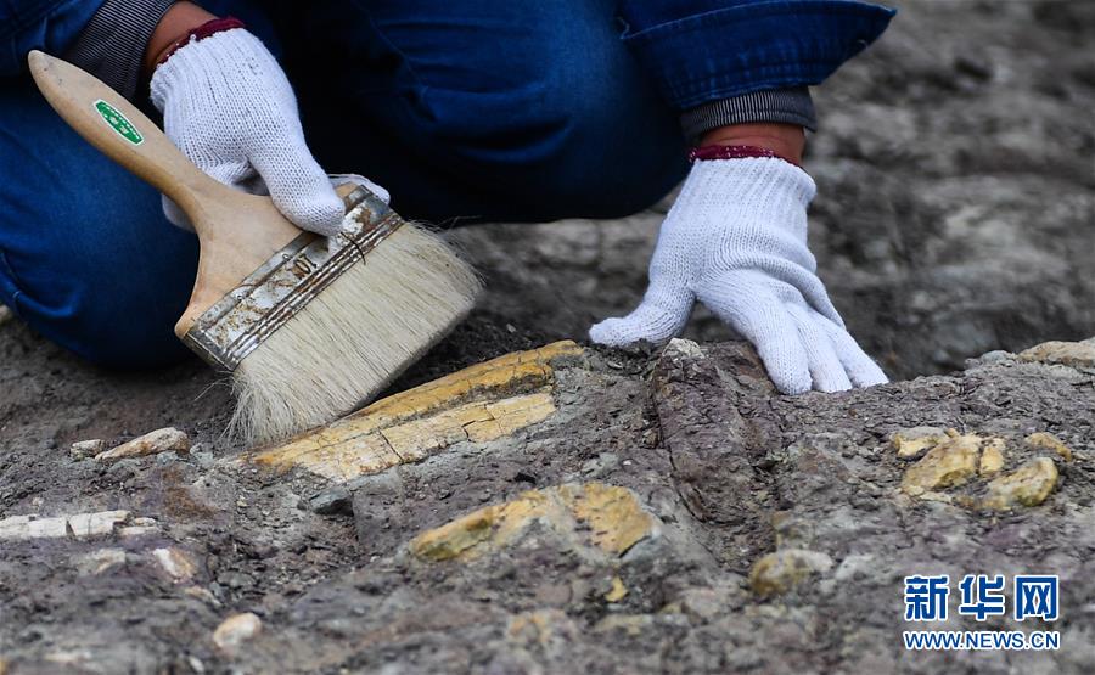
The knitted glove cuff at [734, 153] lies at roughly 97.7 centimetres from the camera.
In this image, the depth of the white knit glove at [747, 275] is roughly 95.4 centimetres.
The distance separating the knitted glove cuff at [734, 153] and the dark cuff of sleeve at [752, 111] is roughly 2.5 centimetres.
